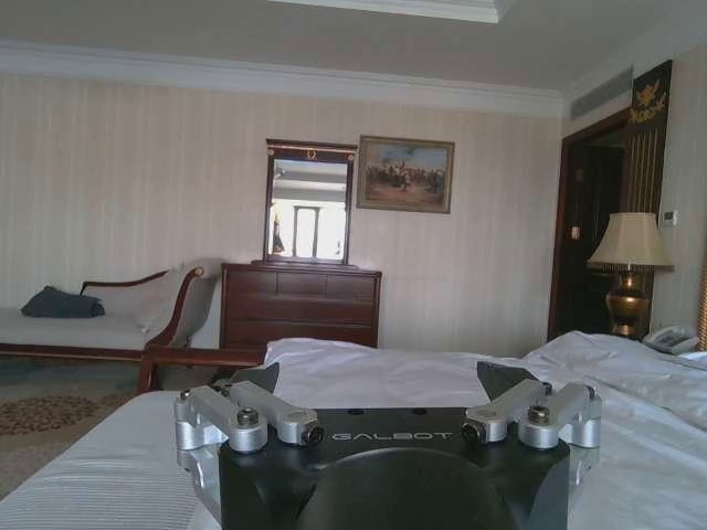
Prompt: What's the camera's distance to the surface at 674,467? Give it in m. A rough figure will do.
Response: 0.84 metres, roughly.

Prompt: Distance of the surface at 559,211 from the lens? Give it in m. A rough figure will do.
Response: It's 3.69 metres away.

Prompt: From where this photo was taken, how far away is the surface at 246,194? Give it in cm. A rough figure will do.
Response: Roughly 355 centimetres.

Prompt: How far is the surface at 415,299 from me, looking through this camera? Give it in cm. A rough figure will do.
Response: 370 centimetres, roughly.

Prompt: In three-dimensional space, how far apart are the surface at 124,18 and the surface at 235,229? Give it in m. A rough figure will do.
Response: Looks like 1.60 metres.

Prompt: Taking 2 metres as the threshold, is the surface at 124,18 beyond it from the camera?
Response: Yes

